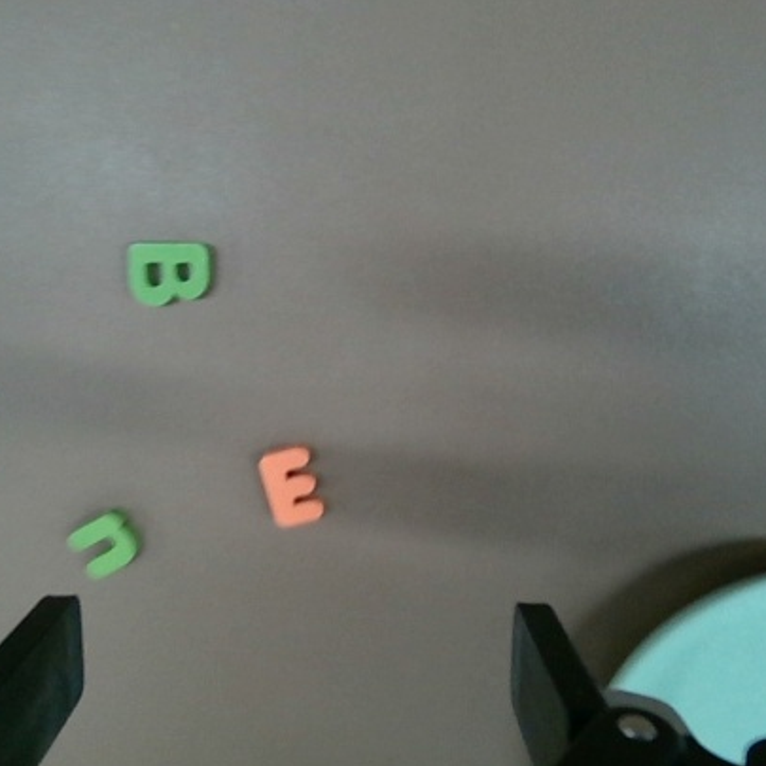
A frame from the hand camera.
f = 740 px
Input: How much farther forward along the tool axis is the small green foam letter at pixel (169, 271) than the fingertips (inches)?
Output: 5.3 in
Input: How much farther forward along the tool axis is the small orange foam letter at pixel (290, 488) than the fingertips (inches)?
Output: 5.5 in
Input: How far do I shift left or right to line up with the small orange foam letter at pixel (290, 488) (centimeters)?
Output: left by 1.2 cm
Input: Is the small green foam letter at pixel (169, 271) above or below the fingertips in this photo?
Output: above
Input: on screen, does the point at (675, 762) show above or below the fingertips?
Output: below
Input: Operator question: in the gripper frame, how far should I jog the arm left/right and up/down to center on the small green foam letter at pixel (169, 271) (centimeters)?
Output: left by 6.0 cm, up by 8.6 cm
